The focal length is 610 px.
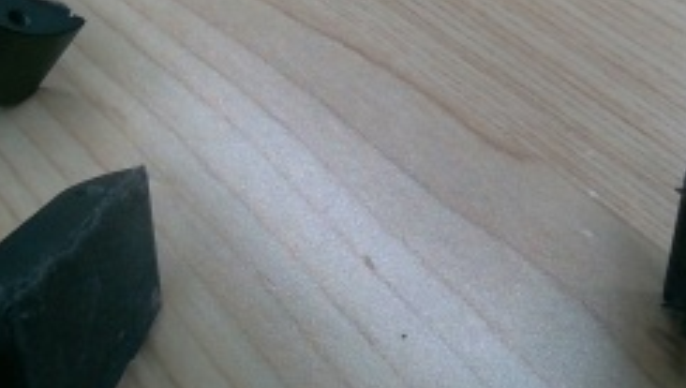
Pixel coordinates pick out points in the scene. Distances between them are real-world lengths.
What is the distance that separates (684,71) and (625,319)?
0.177ft

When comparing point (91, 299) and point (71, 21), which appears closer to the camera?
point (91, 299)

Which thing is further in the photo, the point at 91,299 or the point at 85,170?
the point at 85,170

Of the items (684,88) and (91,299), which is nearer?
(91,299)

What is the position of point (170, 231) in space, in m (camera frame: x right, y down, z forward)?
(-0.030, 0.006, 0.107)

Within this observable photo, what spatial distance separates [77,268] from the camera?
67 mm

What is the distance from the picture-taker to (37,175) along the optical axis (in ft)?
0.369

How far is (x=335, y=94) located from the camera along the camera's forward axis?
0.118 metres

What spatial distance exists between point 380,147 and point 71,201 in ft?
0.184

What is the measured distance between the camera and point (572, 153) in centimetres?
11.1

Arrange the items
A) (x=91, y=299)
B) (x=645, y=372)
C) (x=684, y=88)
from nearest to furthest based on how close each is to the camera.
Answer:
(x=91, y=299) < (x=645, y=372) < (x=684, y=88)

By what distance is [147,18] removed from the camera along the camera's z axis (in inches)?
5.04

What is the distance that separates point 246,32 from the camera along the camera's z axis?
12.5cm

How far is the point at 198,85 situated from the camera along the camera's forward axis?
120 mm

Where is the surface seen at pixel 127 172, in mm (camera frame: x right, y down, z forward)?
(-28, -3, 82)

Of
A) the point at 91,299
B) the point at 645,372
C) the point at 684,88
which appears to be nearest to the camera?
the point at 91,299

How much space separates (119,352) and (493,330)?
0.182 ft

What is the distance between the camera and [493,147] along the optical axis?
0.112 m

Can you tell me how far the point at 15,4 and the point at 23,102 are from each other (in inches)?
0.87

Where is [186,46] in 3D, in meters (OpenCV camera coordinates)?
(-0.032, -0.030, 0.124)

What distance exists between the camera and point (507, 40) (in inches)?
4.83

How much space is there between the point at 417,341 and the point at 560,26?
0.236ft
